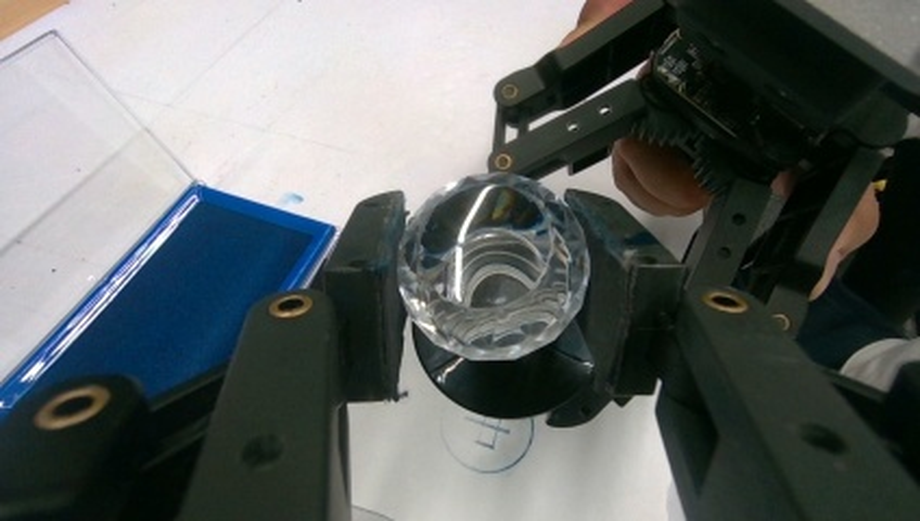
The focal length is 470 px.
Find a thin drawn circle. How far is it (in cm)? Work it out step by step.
Pixel: (487, 441)
Edges: (441, 437), (529, 449)
Apparent size = sqrt((529 - 441)^2 + (449 - 437)^2) = 89 px
Physical size ≈ 3.7 cm
Distance = focal length * physical size / apparent size = 470 * 3.7 / 89 = 19.5 cm
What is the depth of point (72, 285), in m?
0.229
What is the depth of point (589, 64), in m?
0.141
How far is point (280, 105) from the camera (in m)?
0.314
